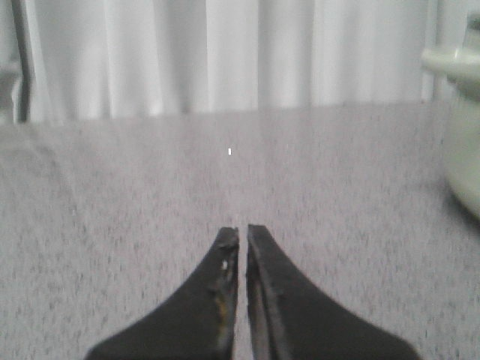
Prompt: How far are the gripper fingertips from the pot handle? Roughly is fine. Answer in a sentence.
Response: I estimate 19 centimeters.

